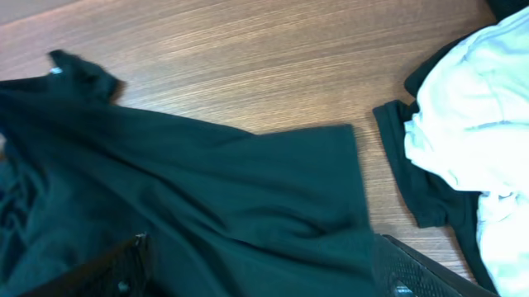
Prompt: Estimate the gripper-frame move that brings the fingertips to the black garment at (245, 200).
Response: left 0.9 inches, then down 5.1 inches, then forward 8.2 inches

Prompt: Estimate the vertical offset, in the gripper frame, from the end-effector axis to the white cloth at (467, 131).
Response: down 1.2 inches

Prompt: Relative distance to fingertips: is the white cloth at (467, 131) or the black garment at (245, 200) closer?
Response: the black garment

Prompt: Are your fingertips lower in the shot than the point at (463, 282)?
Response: no

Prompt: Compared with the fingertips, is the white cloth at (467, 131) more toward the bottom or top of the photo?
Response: top

